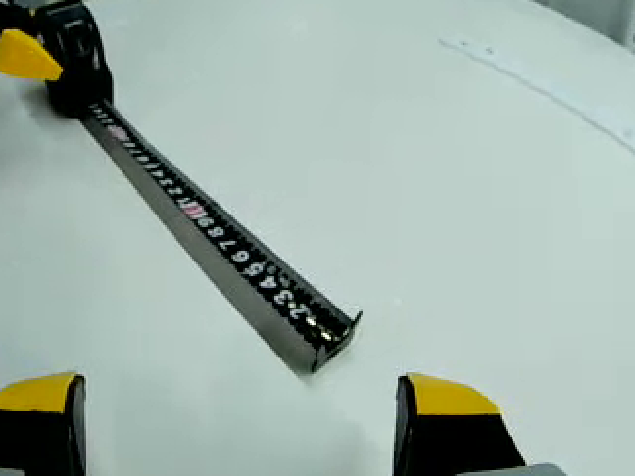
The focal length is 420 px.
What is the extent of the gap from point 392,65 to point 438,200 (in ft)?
0.639

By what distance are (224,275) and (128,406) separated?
76 millimetres

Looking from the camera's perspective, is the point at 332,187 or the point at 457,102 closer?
the point at 332,187

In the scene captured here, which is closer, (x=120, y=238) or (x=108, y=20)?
(x=120, y=238)

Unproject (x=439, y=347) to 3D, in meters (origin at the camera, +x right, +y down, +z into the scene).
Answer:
(0.055, 0.049, 0.174)

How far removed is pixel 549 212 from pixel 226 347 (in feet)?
0.693

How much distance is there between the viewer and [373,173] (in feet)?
0.847

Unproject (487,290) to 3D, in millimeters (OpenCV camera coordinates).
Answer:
(86, 29, 198)

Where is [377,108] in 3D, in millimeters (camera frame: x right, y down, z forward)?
(49, -100, 314)

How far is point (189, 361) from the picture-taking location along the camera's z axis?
0.159 metres

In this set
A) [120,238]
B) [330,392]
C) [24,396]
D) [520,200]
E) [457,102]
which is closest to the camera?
[24,396]

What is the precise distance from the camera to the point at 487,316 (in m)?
0.187

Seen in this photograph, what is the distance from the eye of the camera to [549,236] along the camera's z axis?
0.227 meters

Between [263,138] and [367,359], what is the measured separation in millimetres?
173

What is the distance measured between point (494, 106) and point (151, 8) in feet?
1.553

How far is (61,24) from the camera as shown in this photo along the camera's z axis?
9.44 inches

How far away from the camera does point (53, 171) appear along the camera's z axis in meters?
0.238

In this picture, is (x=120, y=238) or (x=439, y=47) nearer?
(x=120, y=238)

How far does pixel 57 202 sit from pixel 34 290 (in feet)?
0.230

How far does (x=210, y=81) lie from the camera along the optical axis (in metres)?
0.334

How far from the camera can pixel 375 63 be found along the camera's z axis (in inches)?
14.73

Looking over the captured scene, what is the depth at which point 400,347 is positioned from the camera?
0.173 meters

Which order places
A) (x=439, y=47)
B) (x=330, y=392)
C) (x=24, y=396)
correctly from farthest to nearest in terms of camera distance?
(x=439, y=47), (x=330, y=392), (x=24, y=396)
